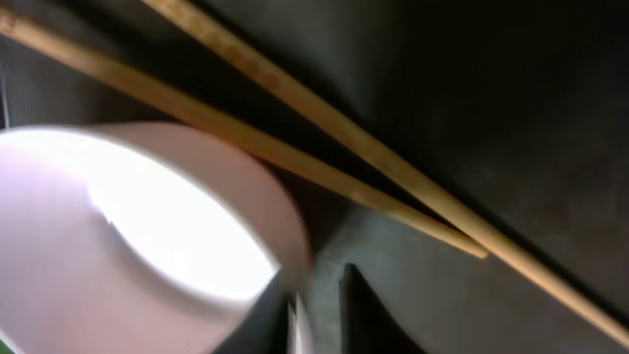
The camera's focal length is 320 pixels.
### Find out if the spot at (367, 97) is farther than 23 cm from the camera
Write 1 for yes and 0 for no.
0

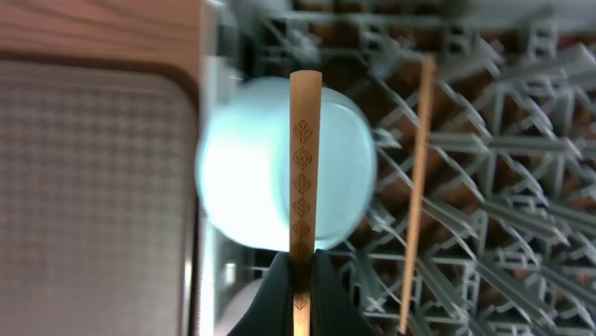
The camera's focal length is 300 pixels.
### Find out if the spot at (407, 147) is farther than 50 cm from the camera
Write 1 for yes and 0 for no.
0

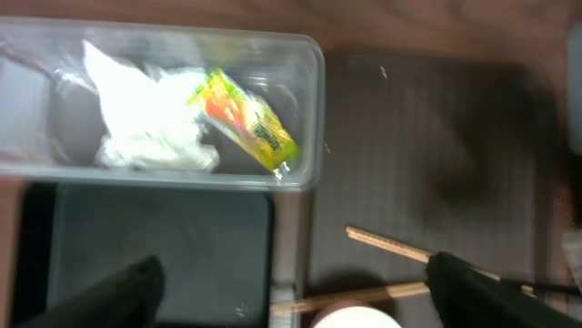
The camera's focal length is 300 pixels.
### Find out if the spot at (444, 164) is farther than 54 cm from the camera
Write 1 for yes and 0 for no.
0

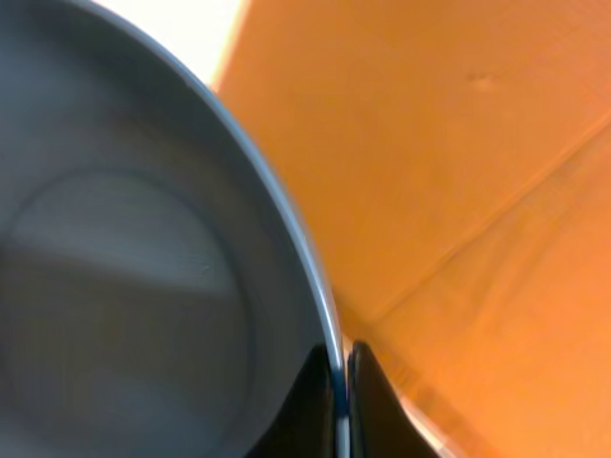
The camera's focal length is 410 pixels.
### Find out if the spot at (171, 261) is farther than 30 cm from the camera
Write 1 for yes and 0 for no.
0

